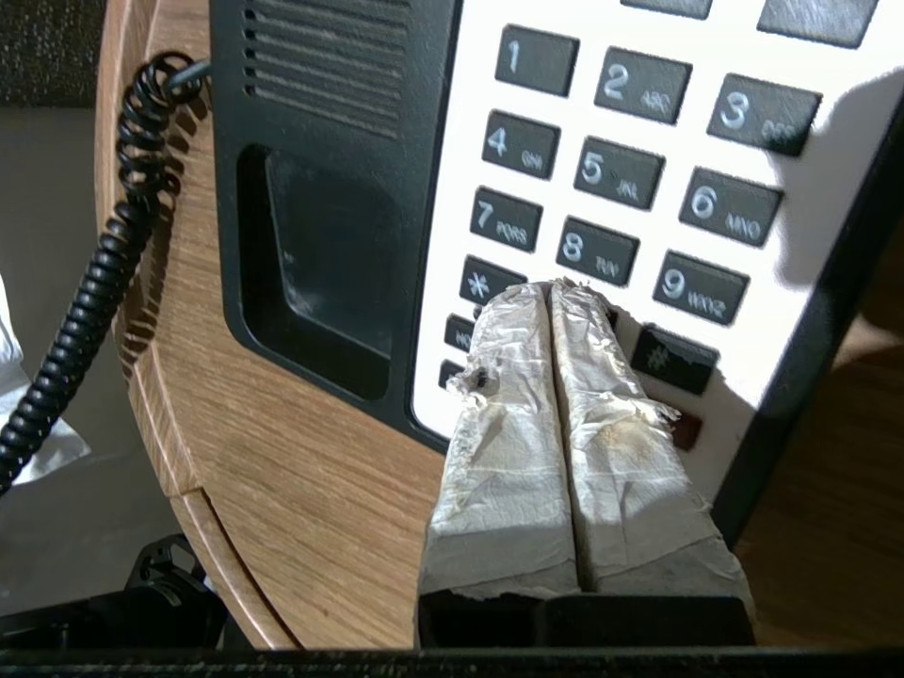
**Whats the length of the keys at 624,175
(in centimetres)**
close to 1.4 cm

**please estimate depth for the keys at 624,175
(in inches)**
Maybe 4.1 in.

